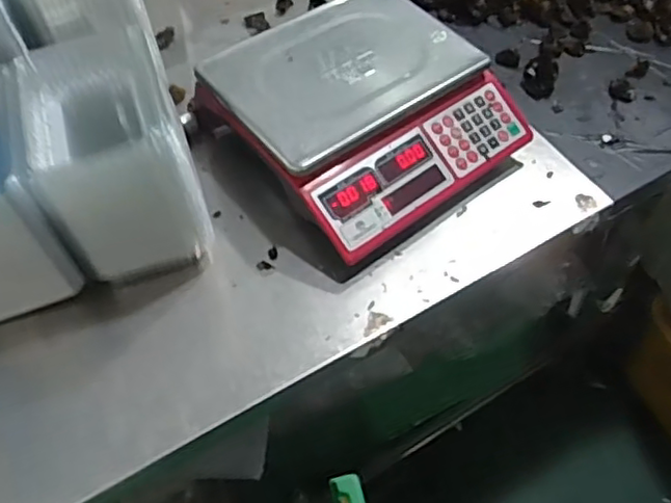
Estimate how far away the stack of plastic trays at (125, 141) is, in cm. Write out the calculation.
Edges: (73, 38), (143, 276)
Real size: about 26.2 cm
Size in the image = sqrt((143 - 73)^2 + (276 - 38)^2) = 248 px
Focal length: about 670 px
Depth = focal length * real size / size in the image = 670 * 26.2 / 248 = 70.8 cm
